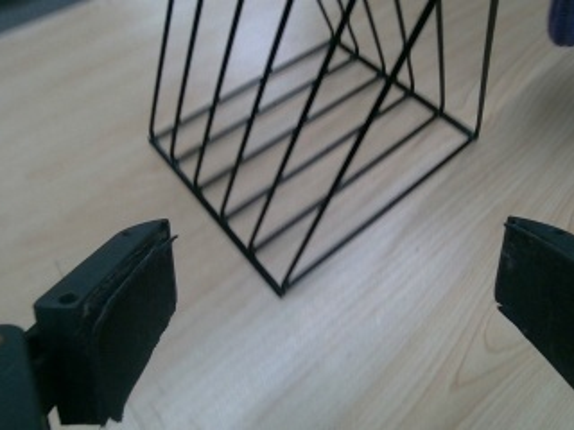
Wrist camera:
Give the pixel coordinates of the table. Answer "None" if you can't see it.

x=22, y=153

